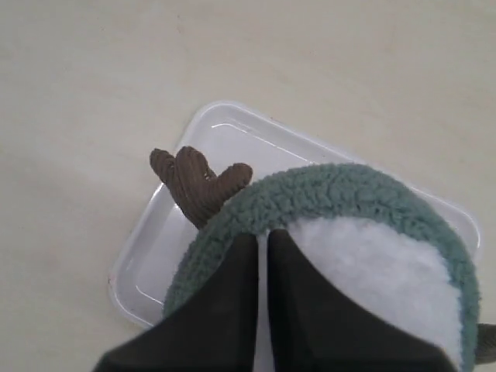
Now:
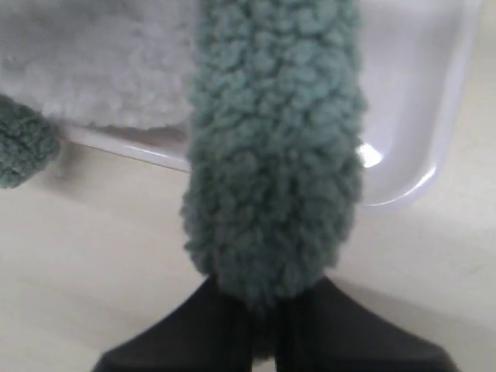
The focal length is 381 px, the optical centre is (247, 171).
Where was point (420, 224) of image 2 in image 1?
out of view
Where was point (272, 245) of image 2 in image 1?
moved
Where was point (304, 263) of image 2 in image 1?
moved
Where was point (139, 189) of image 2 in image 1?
out of view
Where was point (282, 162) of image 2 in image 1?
out of view
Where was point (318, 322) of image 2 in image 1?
on the gripper
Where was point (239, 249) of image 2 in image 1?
moved
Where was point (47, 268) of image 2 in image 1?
out of view
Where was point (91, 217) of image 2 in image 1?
out of view
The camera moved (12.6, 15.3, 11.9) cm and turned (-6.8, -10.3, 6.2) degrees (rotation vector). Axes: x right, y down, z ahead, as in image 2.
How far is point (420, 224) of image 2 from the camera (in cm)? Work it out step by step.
Same point in image 1: out of view, so can't triangulate
Estimated depth ~ 16.6 cm
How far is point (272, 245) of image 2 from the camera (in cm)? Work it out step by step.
Same point in image 1: it moved, so can't triangulate
Estimated depth ~ 8.2 cm
